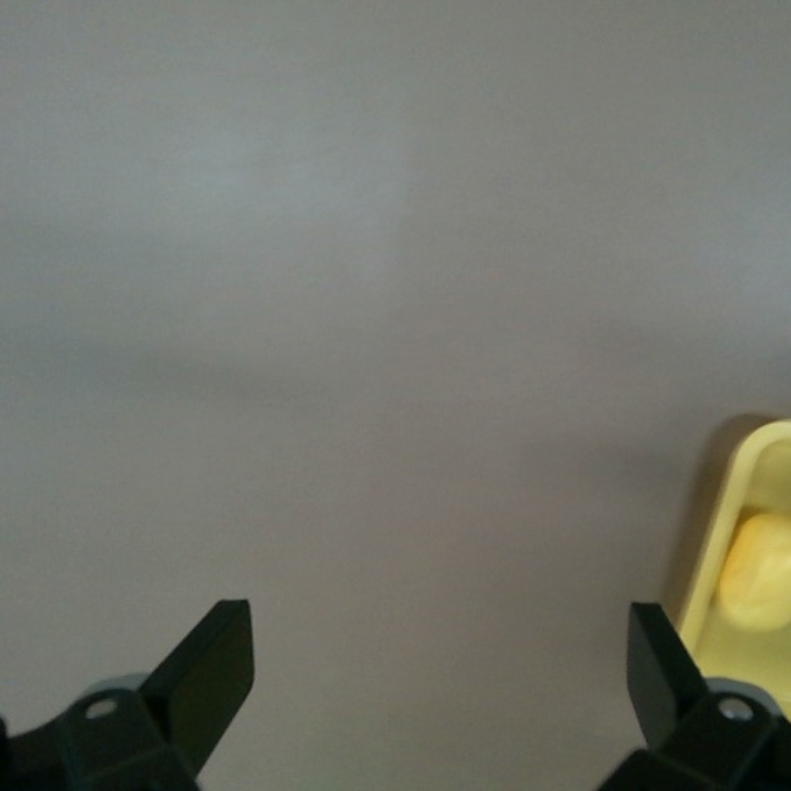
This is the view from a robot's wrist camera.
What's the distance from the claw tips to the potato at [770, 569]?
1: 60.4 cm
2: 36.2 cm
2

